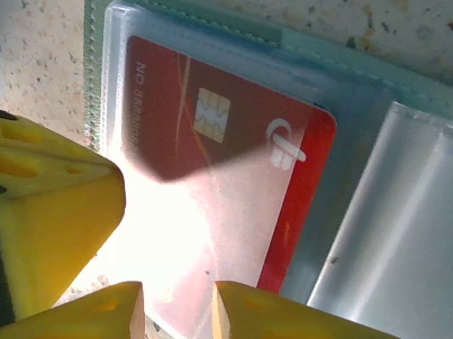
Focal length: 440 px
I need to center on the red card @ (226, 147). Shift left or right? Use a full sentence.

The red card @ (226, 147) is positioned to the gripper's right.

I need to center on the holder @ (105, 24). Shift left or right? Use a full sentence.

The holder @ (105, 24) is positioned to the gripper's left.

How much reach is still needed along the approach axis to get level with the red card @ (226, 147)? Use a full sentence.

Depth-wise, along the approach, the red card @ (226, 147) lies in front of the fingers by 2.0 centimeters.

